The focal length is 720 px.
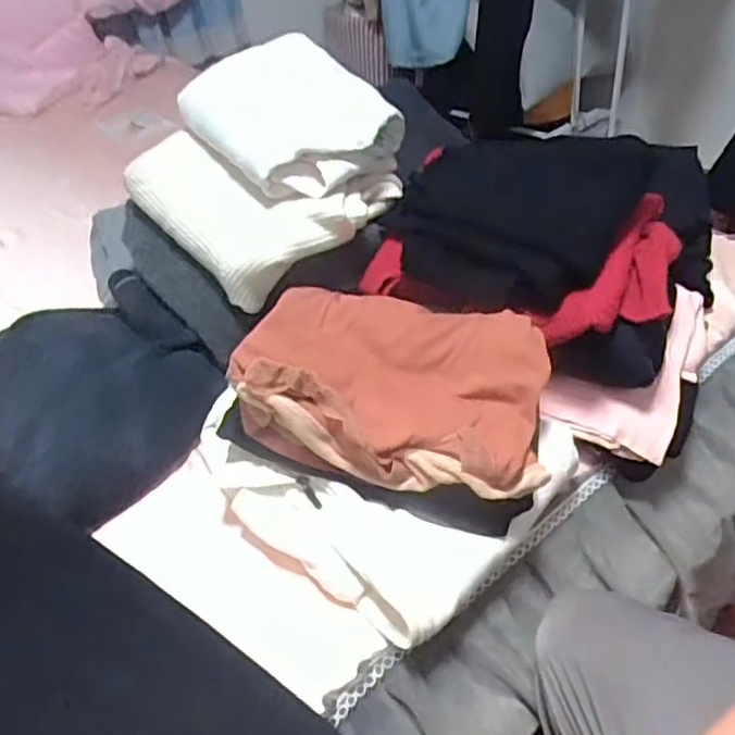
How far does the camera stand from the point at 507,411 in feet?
2.143

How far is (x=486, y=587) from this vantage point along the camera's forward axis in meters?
0.677

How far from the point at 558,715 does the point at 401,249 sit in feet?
1.577

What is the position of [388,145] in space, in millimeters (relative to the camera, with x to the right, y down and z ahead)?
(25, -264, 850)

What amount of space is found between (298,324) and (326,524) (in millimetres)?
192

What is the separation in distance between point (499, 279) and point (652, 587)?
14.58 inches

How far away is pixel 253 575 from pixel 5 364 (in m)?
0.372

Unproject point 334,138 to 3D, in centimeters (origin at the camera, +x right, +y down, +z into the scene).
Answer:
(-3.9, -27.1, 84.8)

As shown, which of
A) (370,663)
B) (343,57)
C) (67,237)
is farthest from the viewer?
(343,57)

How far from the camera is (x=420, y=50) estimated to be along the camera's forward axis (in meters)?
1.984

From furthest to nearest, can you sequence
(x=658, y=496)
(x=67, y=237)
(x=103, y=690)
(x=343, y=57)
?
1. (x=343, y=57)
2. (x=67, y=237)
3. (x=658, y=496)
4. (x=103, y=690)

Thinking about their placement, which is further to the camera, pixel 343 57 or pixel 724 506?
pixel 343 57

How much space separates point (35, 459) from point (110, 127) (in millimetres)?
1236

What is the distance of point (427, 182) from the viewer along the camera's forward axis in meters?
0.838

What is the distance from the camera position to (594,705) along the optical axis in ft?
1.705

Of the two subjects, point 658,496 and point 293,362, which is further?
point 658,496

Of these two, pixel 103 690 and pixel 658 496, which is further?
pixel 658 496

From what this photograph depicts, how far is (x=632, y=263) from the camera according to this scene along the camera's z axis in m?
0.702

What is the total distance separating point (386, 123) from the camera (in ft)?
2.692

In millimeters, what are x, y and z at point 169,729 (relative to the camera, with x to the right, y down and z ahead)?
(-147, 268, 531)

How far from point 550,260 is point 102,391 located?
18.87 inches

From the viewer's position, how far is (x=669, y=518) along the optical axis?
783mm

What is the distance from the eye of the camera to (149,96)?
1.740 meters
